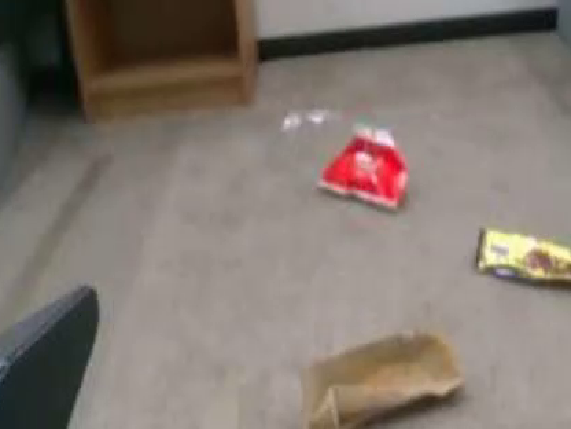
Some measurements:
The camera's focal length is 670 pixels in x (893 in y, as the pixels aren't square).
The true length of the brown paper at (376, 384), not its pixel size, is 17.7 cm.
